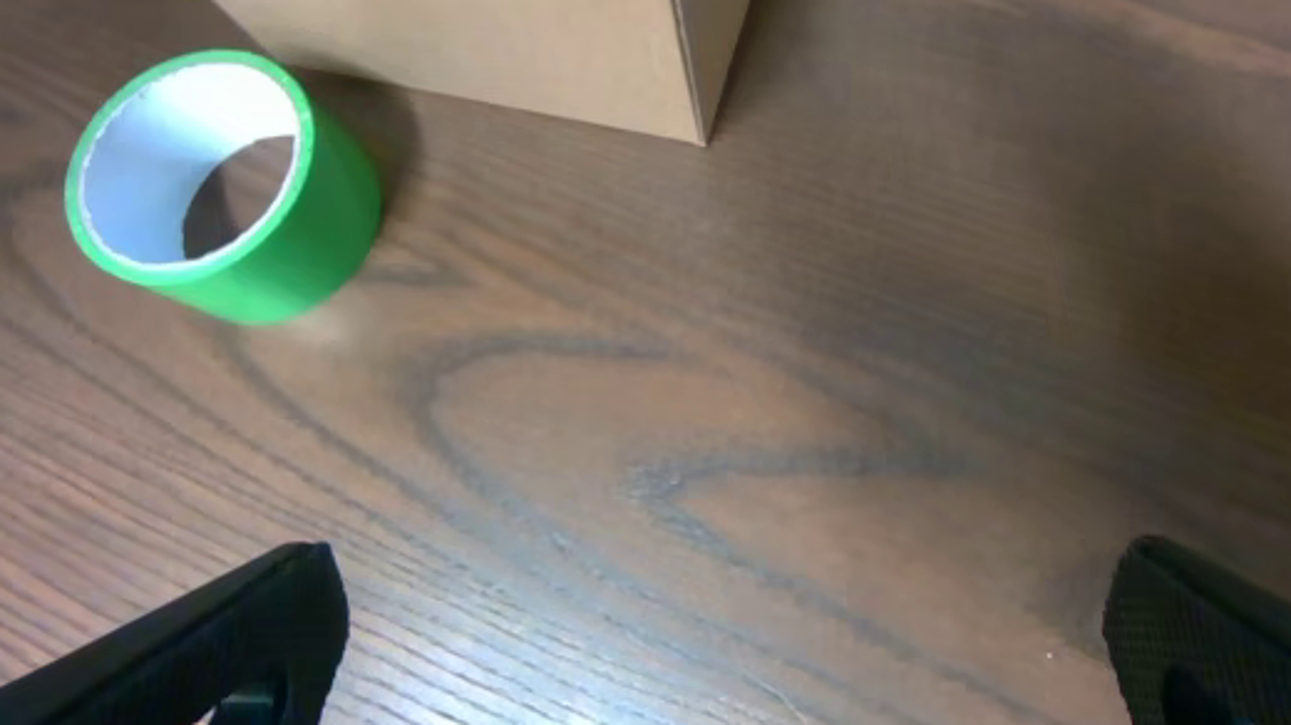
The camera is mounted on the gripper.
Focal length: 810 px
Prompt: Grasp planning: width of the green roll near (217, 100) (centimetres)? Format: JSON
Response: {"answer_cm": 9.9}

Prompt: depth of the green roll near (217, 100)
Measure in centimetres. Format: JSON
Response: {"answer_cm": 30.2}

